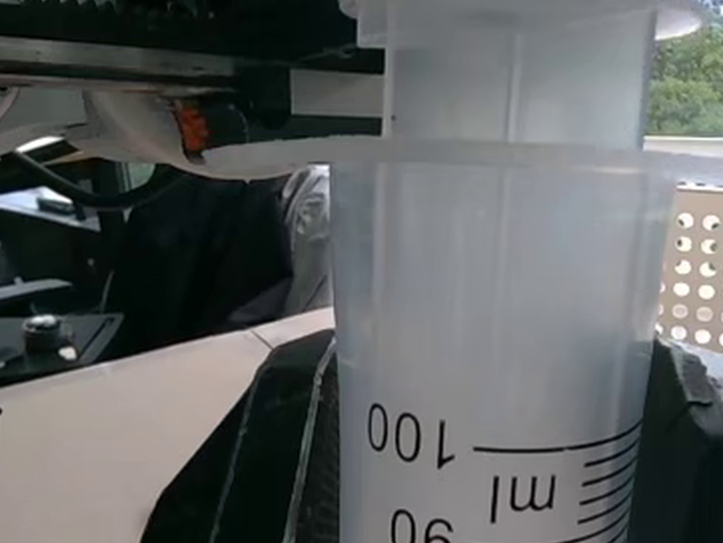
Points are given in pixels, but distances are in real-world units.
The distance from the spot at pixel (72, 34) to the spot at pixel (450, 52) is 2 inches.
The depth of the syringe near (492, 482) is 3 inches.
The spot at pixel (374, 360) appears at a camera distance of 3 inches.
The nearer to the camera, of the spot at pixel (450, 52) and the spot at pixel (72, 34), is the spot at pixel (450, 52).
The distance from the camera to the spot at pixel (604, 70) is 3 inches.
